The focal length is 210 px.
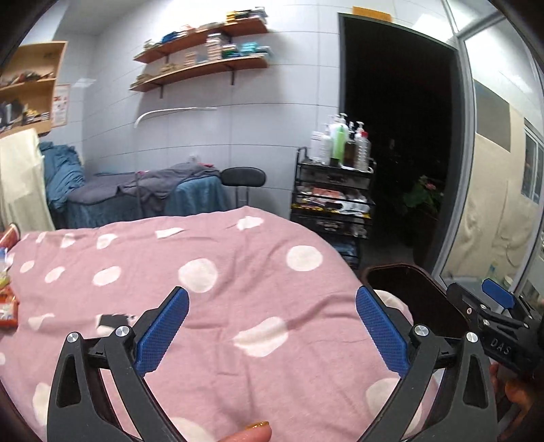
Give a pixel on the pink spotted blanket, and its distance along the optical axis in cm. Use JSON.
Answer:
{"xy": [217, 272], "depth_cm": 35.6}

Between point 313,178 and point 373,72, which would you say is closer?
point 313,178

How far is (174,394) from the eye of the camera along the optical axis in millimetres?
132

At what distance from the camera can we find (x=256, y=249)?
1.295 feet

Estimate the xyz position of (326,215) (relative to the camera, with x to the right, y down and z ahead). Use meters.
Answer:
(0.200, -0.050, 0.774)

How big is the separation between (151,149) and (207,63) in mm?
924

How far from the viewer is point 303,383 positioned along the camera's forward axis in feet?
0.500

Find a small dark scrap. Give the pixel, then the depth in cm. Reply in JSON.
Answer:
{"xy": [112, 321], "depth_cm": 18.4}

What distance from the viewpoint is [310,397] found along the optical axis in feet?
0.445

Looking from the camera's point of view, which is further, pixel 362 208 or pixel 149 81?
pixel 149 81

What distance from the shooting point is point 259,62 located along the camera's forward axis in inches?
40.57

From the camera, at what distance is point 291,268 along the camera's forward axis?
353 mm

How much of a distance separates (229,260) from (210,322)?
5.32 inches

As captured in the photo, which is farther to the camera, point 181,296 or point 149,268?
point 149,268

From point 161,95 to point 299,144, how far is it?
4.194 feet

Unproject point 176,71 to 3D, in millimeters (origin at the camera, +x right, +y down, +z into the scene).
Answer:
(-696, -1128, 1062)

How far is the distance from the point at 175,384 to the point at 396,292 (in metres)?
0.556

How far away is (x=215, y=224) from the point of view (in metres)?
0.485

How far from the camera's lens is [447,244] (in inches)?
47.75
